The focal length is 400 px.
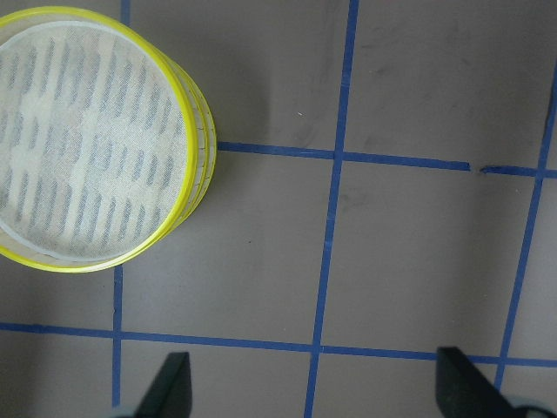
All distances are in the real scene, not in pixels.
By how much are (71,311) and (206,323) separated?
0.163 m

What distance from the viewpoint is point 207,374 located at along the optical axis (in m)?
0.501

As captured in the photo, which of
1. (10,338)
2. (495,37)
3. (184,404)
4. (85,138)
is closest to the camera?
(184,404)

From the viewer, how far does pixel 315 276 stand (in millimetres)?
481

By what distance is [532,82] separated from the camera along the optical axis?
44.6 centimetres

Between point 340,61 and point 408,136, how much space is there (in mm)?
113

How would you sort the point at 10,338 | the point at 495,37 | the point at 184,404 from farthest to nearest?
1. the point at 10,338
2. the point at 495,37
3. the point at 184,404

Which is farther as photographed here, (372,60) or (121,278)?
(121,278)

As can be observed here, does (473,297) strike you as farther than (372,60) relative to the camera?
Yes

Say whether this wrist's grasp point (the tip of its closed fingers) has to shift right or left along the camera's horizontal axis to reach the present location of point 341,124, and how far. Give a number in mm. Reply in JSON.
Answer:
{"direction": "right", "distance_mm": 54}

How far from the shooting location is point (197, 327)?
0.490 meters

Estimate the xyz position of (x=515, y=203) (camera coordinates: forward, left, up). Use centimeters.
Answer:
(47.0, -27.2, 0.4)

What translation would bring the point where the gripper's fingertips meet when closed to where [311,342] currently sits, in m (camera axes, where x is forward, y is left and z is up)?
(0.336, -0.023, -0.108)

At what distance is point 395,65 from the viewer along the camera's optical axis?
1.443ft

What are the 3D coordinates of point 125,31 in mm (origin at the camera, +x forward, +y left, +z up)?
(319, 125, 139)

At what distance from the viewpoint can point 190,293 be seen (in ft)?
1.582

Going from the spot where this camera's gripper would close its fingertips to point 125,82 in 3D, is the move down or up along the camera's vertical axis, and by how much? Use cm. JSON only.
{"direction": "up", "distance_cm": 17.0}

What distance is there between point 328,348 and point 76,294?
31.2 centimetres

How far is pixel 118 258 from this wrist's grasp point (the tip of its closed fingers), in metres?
0.243

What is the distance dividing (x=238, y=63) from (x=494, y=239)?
360 millimetres

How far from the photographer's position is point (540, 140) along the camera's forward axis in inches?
18.01

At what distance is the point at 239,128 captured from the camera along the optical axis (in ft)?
1.473

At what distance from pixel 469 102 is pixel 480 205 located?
0.390 feet

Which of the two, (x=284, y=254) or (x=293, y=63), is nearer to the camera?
(x=293, y=63)

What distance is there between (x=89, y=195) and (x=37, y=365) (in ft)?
0.888

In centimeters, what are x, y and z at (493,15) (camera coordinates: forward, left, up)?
(43.2, -22.7, 20.7)

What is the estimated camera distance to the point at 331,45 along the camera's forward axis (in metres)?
0.435
